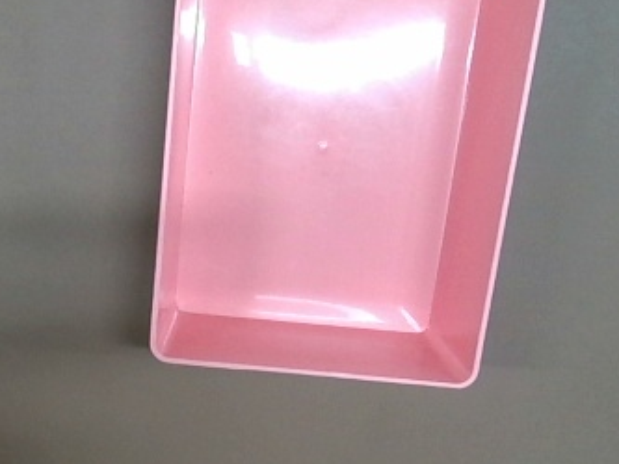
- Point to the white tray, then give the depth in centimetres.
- I don't see the white tray anywhere in the frame.
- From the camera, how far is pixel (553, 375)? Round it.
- 65 cm or so.
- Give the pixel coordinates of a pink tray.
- (510, 162)
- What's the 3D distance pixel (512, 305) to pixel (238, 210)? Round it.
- Just about 25 cm.
